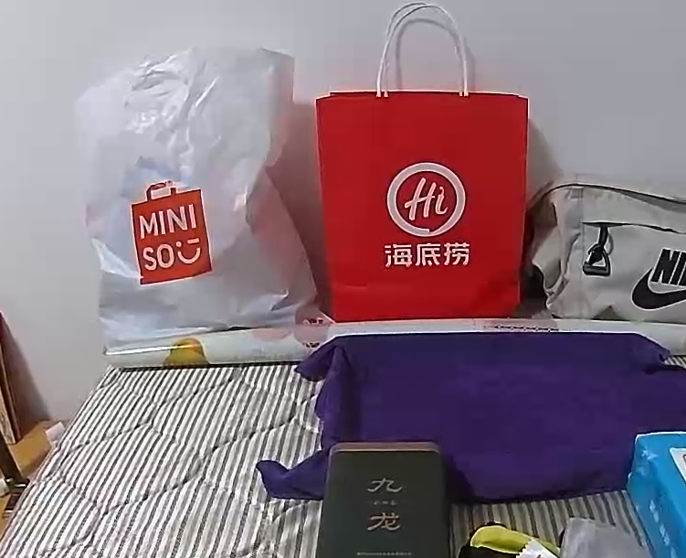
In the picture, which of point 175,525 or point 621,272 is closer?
point 175,525

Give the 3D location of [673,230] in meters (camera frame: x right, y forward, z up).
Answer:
(0.389, 0.592, 0.078)

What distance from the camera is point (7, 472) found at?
682 mm

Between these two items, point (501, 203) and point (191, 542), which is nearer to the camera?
point (191, 542)

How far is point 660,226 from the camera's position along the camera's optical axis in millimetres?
595

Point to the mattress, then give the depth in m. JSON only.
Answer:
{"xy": [153, 512], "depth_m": 0.408}

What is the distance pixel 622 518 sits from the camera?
35.9cm

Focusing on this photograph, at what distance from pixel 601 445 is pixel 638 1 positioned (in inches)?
23.13

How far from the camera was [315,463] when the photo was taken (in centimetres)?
39.1

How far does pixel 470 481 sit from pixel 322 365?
0.733ft

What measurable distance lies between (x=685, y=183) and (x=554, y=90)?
0.243 m

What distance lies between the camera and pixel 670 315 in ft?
1.921

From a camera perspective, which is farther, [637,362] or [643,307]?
[643,307]

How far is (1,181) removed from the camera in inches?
28.66

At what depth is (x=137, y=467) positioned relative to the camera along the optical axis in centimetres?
46.3

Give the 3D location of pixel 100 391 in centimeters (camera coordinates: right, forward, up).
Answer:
(-27.8, 58.6, -11.3)

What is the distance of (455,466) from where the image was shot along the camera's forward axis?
15.06 inches

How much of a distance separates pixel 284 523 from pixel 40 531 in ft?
0.712
